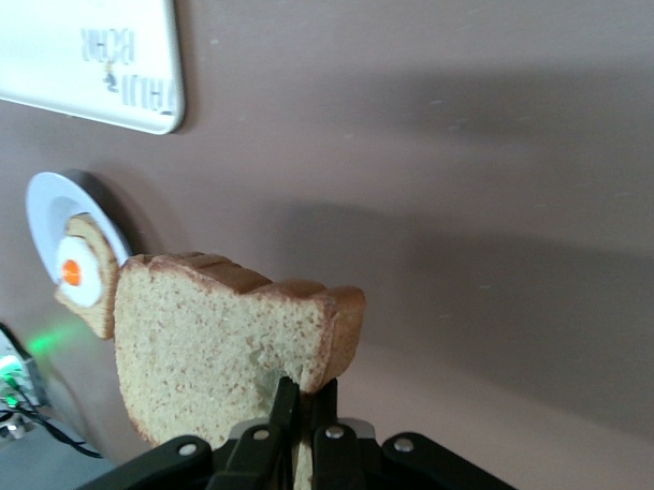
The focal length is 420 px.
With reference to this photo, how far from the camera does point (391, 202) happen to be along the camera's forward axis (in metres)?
0.285

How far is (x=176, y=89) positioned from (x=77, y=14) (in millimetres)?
145

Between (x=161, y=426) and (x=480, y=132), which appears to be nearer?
(x=161, y=426)

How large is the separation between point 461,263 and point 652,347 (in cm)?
11.5

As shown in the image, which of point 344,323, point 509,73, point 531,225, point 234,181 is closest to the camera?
point 344,323

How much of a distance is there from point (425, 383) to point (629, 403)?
13.4cm

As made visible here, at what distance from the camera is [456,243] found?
27.0cm

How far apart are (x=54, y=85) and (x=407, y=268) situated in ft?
1.430

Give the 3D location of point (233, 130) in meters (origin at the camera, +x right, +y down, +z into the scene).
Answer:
(-0.076, -0.094, 0.341)

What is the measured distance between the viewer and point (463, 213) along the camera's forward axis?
261mm

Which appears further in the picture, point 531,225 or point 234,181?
point 234,181

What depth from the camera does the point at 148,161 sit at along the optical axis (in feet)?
1.375

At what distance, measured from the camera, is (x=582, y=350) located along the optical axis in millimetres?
249

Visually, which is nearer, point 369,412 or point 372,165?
point 372,165

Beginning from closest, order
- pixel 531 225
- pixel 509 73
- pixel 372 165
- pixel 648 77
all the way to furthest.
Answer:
pixel 648 77 → pixel 509 73 → pixel 531 225 → pixel 372 165

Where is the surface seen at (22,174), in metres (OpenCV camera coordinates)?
(-0.430, -0.100, 0.591)

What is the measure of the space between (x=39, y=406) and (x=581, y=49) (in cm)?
119.5

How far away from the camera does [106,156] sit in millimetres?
457

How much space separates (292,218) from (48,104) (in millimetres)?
350

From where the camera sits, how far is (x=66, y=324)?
72.6 cm

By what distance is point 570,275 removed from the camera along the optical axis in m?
0.238

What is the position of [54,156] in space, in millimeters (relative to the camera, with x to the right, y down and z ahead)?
(-340, -111, 522)

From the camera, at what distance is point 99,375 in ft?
2.406
